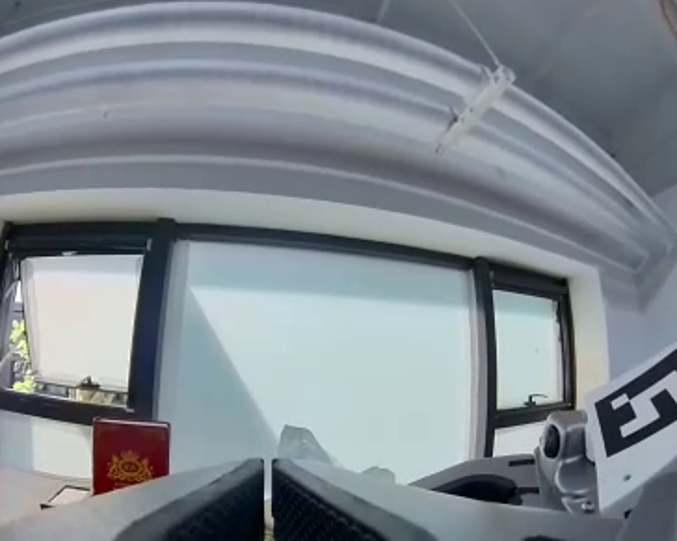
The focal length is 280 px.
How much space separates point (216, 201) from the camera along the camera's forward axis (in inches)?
40.96

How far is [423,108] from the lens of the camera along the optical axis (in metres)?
0.978

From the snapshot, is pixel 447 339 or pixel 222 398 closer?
pixel 222 398

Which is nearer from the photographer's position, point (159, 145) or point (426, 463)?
point (159, 145)

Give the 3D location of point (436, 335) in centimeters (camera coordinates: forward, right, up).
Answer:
(146.5, 51.9, -32.6)

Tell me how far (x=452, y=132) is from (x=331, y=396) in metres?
1.178

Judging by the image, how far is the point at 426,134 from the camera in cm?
106.0

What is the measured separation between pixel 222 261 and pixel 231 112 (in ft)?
2.079

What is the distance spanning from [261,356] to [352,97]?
1047 millimetres

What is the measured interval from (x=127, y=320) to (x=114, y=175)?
26.51 inches

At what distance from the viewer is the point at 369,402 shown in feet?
4.054

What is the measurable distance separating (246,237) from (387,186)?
0.659m

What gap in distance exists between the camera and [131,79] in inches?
26.33

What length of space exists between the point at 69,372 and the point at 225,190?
1.163m

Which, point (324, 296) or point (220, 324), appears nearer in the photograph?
point (220, 324)

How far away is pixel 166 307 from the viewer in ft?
3.445

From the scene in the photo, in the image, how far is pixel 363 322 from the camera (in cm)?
134.8

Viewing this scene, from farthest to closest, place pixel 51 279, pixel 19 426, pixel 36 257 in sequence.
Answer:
1. pixel 51 279
2. pixel 36 257
3. pixel 19 426

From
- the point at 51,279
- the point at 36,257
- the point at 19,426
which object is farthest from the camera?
the point at 51,279

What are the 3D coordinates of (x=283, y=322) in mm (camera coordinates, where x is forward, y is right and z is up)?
(1222, -241, -231)

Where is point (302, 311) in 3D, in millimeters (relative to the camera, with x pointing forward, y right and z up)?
(1267, -162, -185)

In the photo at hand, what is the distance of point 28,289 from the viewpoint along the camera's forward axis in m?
0.908

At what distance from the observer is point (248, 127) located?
1003mm
